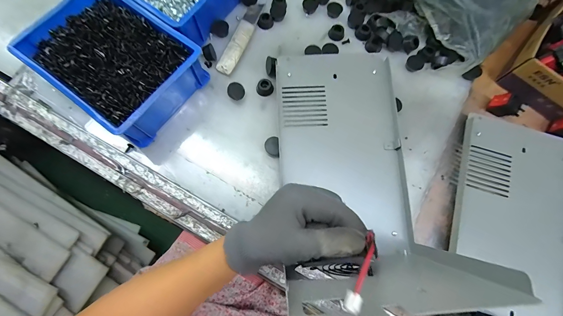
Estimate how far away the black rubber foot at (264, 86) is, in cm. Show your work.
Opposite edges: (265, 78), (265, 96)
Real size: about 2.6 cm
Size in pixels = 96 - 78 = 18 px
Focal length: about 260 px
Depth = focal length * real size / size in pixels = 260 * 2.6 / 18 = 37.6 cm
